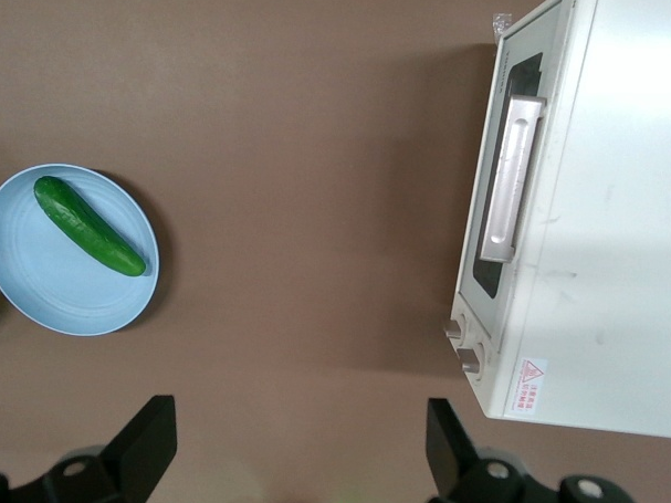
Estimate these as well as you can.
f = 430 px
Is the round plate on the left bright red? No, it's light blue.
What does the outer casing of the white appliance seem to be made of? It seems to be made of painted metal.
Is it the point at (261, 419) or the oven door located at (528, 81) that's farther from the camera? point at (261, 419)
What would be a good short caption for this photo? Cucumber on a plate beside a toaster oven
